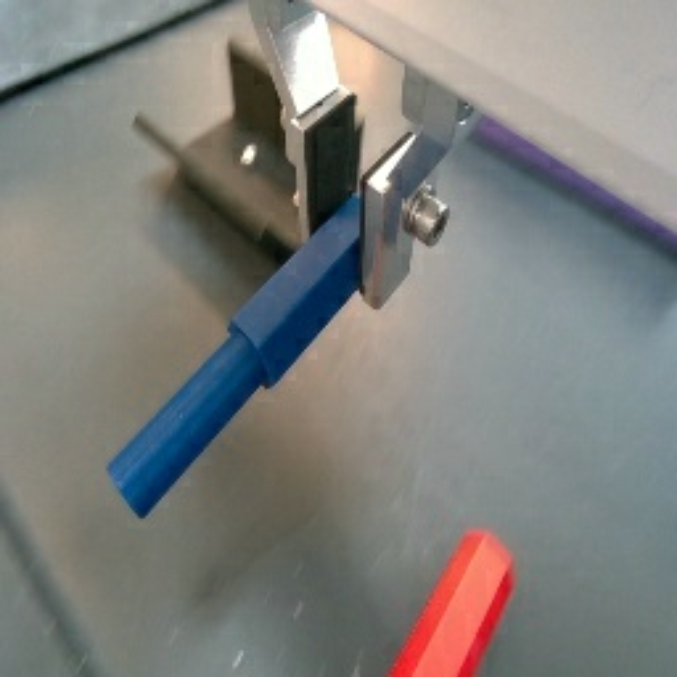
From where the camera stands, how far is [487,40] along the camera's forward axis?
0.065 m

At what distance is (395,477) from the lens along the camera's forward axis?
7.63 inches

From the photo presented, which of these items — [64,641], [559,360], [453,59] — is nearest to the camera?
[453,59]

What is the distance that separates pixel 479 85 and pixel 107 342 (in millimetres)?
215

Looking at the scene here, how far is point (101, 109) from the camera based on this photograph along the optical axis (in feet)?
1.087

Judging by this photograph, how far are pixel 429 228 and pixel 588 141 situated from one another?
0.210 feet

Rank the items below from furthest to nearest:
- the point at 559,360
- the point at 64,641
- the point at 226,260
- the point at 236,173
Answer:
1. the point at 236,173
2. the point at 226,260
3. the point at 559,360
4. the point at 64,641

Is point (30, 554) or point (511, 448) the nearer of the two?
point (30, 554)

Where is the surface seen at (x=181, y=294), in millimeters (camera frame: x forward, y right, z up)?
(242, -88, 19)

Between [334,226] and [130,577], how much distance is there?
0.134 meters

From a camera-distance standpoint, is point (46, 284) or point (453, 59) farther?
point (46, 284)

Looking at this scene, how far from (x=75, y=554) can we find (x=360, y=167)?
0.249 m

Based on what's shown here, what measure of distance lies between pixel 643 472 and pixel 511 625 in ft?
0.315

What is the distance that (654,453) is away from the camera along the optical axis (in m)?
0.206

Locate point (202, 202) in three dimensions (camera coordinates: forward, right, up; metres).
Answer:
(0.282, -0.088, 0.070)

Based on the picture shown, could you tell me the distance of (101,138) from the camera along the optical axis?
1.024 ft

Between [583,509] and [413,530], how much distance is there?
81mm

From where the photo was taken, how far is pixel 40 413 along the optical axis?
201mm

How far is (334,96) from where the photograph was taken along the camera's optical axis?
138mm

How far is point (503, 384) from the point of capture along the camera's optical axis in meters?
0.222

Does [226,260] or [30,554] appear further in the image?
[226,260]

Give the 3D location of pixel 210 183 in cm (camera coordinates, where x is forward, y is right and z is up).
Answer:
(23.6, -6.9, 6.6)

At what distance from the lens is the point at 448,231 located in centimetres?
28.0
